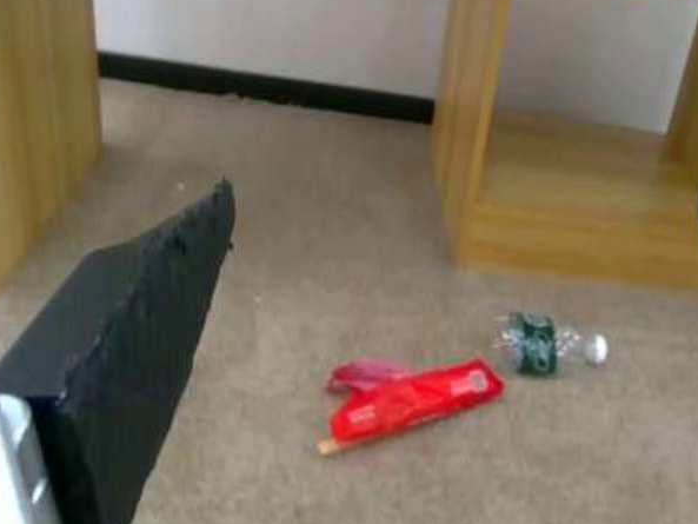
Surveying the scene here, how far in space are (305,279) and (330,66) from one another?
1.807 feet

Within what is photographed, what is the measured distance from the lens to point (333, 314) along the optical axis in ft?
2.71

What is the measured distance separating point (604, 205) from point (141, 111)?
3.049 ft

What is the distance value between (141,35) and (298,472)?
0.93 metres

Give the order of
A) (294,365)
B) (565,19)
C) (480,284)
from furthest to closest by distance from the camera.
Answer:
1. (565,19)
2. (480,284)
3. (294,365)

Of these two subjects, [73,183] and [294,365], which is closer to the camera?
[294,365]

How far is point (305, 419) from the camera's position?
690mm

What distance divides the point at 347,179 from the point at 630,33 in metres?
0.74

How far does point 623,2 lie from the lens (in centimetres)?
123.1

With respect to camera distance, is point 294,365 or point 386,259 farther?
point 386,259

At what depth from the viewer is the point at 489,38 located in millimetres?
810

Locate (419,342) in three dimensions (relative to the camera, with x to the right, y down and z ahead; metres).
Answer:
(0.102, 0.083, 0.801)

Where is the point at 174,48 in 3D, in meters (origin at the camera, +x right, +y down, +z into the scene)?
(-0.378, -0.355, 1.290)

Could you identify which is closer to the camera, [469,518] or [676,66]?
[469,518]

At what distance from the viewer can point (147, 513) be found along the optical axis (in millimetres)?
599

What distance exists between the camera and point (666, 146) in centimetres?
118.6

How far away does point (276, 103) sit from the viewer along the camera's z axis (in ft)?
4.33

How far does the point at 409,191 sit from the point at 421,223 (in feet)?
0.31

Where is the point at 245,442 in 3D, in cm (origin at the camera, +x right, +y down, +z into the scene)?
(-11.1, 14.8, 66.4)

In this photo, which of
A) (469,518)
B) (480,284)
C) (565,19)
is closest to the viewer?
(469,518)

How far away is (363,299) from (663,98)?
0.95 m

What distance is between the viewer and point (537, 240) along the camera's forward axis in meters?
0.92

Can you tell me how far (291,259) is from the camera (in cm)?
91.2
